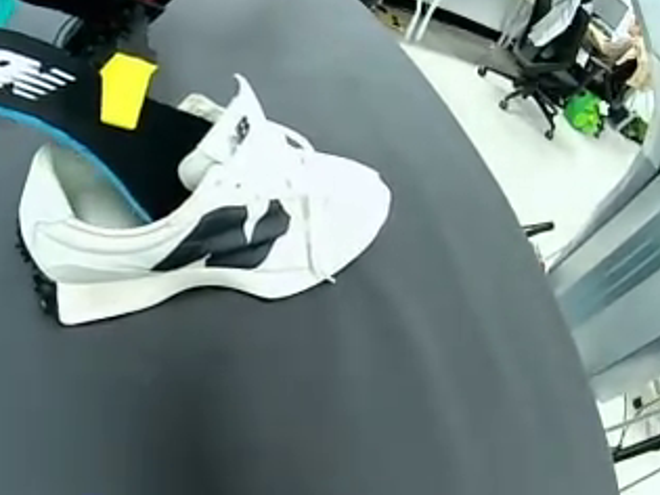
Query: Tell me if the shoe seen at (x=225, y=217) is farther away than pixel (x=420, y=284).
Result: No.
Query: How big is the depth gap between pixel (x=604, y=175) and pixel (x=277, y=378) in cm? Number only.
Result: 263.2
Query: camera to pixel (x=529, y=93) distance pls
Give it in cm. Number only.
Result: 276.6
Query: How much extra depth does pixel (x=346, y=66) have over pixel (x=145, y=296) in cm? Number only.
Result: 33.1
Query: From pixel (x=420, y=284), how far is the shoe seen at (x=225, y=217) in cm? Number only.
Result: 20.2
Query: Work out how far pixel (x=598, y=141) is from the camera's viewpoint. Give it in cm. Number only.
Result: 336.6
